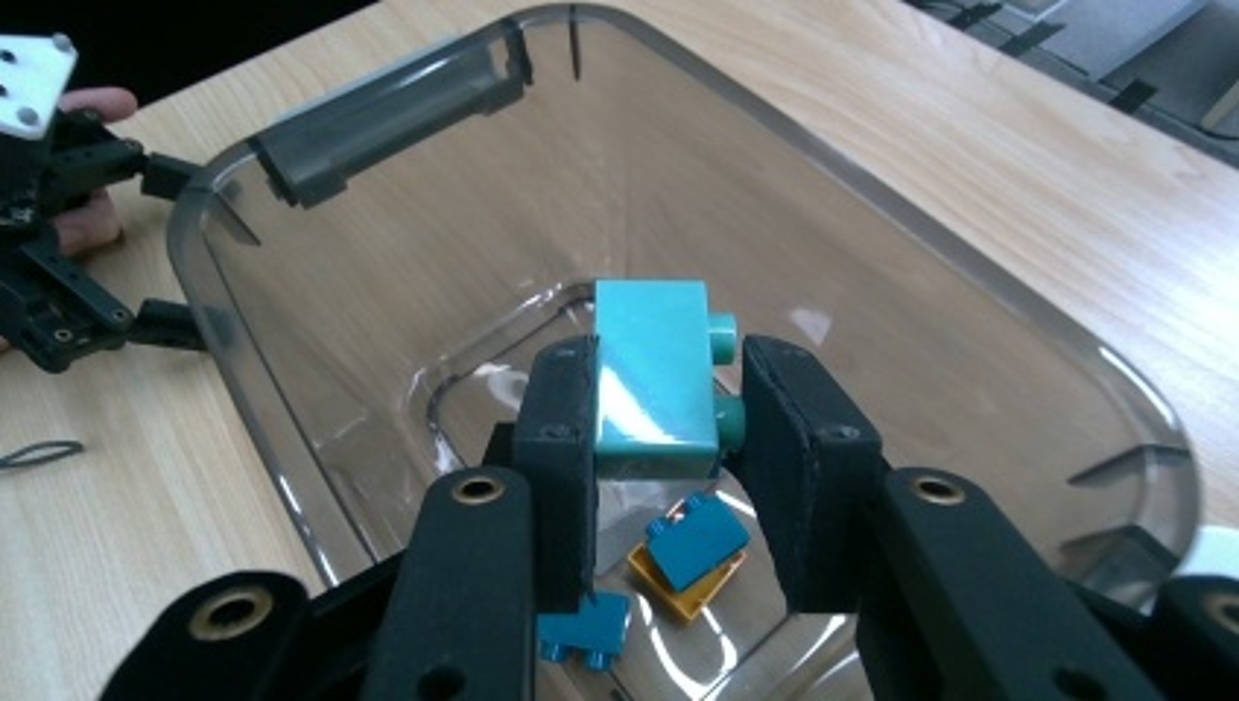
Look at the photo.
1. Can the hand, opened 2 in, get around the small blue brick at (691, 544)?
yes
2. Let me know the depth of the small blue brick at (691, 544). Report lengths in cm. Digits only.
21.9
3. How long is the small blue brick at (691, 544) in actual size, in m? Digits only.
0.031
